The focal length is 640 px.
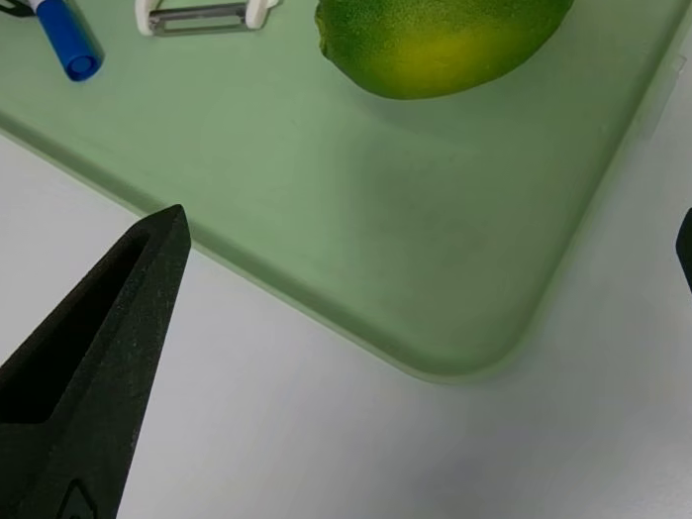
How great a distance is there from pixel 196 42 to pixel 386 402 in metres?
0.18

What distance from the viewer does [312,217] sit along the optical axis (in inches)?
10.28

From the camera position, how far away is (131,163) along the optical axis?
299 mm

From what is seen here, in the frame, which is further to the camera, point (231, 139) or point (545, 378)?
point (231, 139)

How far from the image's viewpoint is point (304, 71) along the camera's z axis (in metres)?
0.27

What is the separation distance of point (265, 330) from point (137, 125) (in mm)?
115

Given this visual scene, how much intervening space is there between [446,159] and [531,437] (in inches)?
4.14

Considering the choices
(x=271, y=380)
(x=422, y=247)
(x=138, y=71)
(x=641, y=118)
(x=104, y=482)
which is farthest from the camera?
(x=138, y=71)

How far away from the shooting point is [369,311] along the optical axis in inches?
9.81

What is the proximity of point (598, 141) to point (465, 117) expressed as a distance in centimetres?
4.9

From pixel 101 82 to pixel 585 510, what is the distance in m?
0.28

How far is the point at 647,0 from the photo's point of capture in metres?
0.22

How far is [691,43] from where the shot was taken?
0.21m

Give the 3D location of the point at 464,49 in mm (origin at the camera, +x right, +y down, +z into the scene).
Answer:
(36, -64, 192)

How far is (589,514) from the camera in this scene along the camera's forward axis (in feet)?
0.70

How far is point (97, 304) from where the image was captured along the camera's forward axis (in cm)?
9.7

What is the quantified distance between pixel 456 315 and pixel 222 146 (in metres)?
0.12

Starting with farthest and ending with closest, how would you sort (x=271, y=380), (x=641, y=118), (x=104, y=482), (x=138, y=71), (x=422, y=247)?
(x=138, y=71) > (x=271, y=380) > (x=422, y=247) > (x=641, y=118) > (x=104, y=482)

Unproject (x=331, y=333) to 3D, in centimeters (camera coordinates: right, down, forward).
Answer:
(-0.6, 2.9, 25.6)

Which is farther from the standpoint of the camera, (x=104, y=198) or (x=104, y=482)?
(x=104, y=198)

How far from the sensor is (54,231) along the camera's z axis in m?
0.32

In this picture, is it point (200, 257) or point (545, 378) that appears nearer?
point (545, 378)

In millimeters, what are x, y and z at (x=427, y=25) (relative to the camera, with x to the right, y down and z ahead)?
(24, -69, 189)
